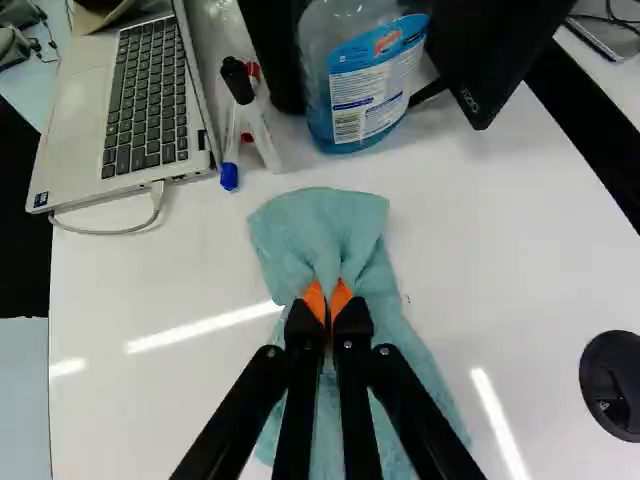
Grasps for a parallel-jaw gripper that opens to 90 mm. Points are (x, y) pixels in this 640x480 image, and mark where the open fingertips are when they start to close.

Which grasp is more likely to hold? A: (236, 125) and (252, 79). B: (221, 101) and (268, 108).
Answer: A

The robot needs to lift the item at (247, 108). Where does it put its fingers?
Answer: [[237, 125], [257, 80]]

